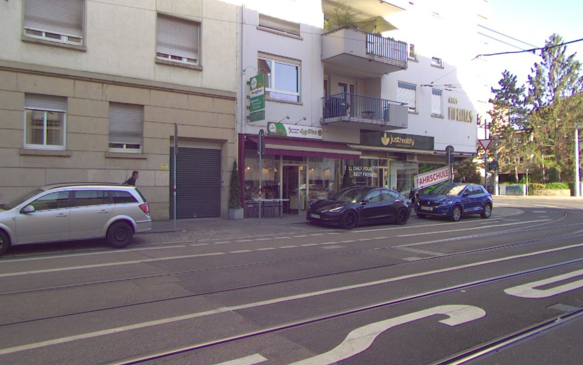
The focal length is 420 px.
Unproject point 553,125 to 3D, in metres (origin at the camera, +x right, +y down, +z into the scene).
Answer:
(33.62, -7.17, 57.32)

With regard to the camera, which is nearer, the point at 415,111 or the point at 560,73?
the point at 415,111

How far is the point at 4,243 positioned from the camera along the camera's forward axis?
8.40m

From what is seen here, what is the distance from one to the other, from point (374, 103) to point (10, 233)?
17.7 m

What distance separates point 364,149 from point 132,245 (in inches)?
585

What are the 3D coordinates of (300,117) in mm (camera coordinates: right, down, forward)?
(360, -2738, 18584)

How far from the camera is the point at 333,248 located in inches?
367

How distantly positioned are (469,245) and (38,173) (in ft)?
39.3

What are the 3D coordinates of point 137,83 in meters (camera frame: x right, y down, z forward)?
(-5.29, -3.26, 13.91)

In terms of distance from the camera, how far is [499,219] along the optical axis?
55.6 feet

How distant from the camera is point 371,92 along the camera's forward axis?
72.7ft

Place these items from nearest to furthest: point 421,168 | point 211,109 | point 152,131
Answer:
point 152,131 < point 211,109 < point 421,168

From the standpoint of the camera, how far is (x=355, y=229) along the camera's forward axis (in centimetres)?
1359

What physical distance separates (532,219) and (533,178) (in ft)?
193

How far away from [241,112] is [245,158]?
2079 millimetres

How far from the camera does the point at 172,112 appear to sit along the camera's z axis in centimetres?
1476

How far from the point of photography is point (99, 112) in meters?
13.2

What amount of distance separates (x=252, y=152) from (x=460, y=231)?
8.81m

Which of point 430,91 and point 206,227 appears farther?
point 430,91

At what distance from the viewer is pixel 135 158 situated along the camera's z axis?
13992 mm

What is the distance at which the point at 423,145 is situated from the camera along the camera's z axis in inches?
961

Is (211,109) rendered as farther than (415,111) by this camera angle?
No

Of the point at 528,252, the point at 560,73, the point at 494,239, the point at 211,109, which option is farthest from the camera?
the point at 560,73
